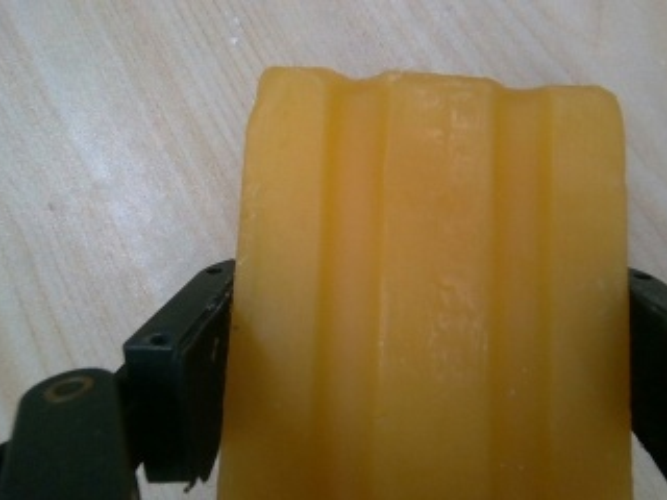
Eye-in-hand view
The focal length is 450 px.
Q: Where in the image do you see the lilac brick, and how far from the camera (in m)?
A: Not in this picture.
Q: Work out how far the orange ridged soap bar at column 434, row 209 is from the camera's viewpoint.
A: 0.068 metres.
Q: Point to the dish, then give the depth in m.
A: No dish visible.
